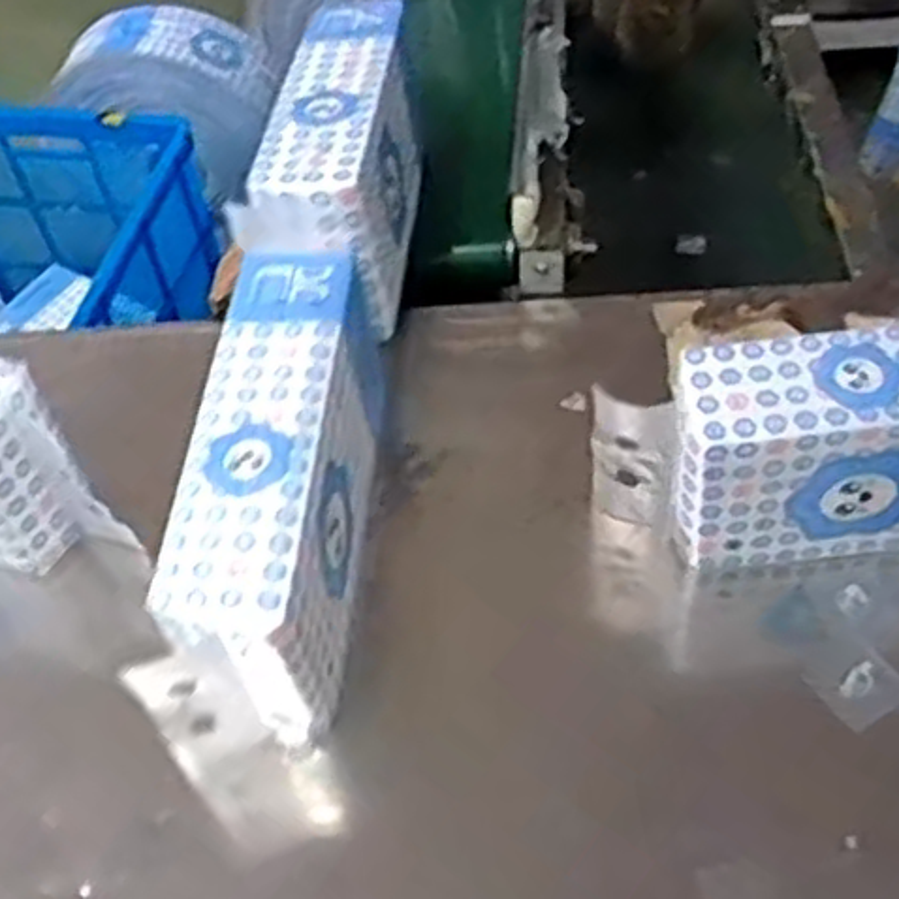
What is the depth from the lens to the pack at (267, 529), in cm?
83.7
